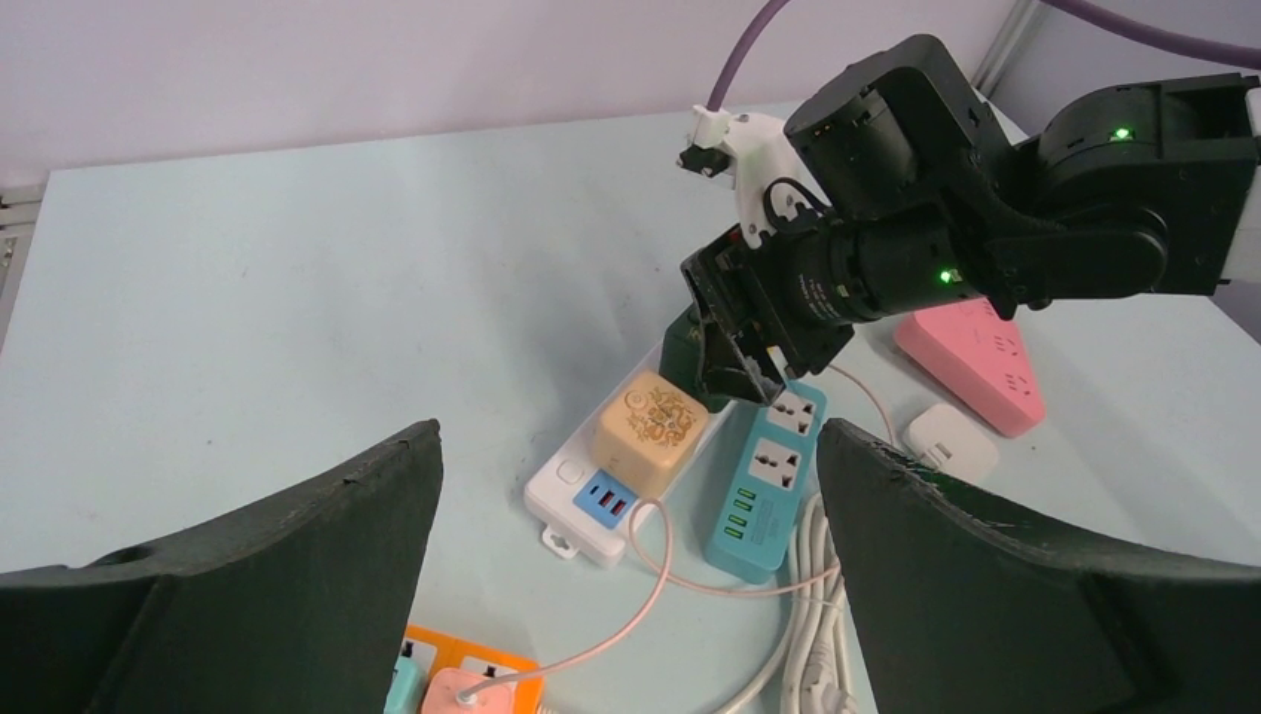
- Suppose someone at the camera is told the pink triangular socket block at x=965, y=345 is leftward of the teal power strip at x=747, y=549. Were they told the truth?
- No
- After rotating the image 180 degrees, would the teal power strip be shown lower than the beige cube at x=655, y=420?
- No
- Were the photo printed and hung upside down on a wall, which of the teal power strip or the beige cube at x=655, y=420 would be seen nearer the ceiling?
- The teal power strip
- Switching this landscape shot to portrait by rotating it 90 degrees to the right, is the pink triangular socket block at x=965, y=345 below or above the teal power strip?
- Below
